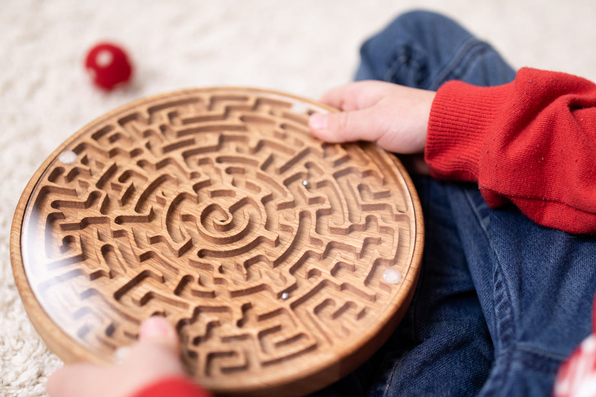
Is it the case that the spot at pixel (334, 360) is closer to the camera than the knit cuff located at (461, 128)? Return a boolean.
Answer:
true
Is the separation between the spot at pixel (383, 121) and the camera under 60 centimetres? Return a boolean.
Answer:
true
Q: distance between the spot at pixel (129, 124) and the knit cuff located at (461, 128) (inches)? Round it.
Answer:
~8 inches
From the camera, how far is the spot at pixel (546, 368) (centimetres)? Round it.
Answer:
Approximately 35 centimetres.
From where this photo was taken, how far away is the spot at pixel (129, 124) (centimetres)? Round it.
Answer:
I'd estimate 44 centimetres.
